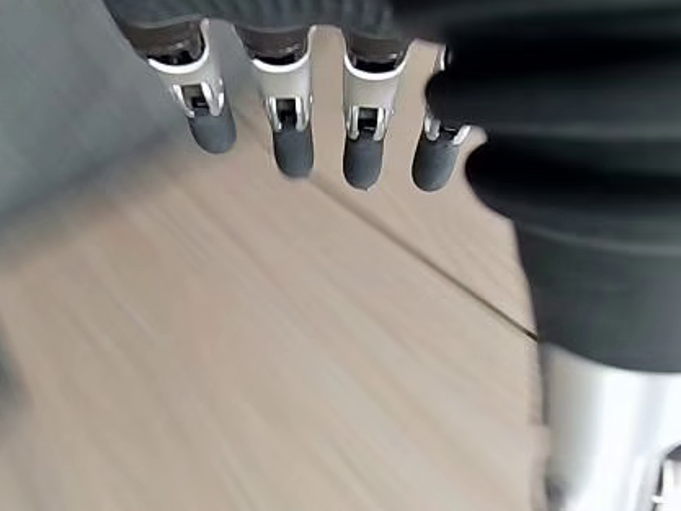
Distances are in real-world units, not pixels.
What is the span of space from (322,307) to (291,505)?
0.205 metres

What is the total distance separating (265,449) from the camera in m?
0.502

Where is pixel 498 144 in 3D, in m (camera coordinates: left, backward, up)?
(-0.019, -0.066, 0.014)

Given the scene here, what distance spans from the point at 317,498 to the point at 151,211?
489mm

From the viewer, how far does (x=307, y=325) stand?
558mm

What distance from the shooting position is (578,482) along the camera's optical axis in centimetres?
7.1

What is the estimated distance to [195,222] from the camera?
71.1 cm

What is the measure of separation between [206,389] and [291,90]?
0.469 metres

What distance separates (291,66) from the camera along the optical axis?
0.507 ft

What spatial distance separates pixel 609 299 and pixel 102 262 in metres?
0.778

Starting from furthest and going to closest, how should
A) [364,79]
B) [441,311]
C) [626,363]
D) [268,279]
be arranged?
[268,279] > [441,311] > [364,79] > [626,363]

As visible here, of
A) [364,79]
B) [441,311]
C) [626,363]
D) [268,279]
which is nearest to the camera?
[626,363]

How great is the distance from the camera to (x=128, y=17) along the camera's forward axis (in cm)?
10.2

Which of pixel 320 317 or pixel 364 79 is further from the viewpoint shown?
pixel 320 317

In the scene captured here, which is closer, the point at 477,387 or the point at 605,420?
the point at 605,420

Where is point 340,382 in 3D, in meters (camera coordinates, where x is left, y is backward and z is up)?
(0.000, -0.508, -0.129)

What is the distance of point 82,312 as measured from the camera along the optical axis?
27.51 inches

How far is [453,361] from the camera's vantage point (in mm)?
482

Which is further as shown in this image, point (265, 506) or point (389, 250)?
point (389, 250)

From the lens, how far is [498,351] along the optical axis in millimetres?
471

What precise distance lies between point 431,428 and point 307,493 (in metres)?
0.133

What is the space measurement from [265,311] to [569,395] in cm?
53.7

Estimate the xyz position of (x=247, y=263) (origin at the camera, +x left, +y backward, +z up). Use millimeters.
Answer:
(117, -639, -11)
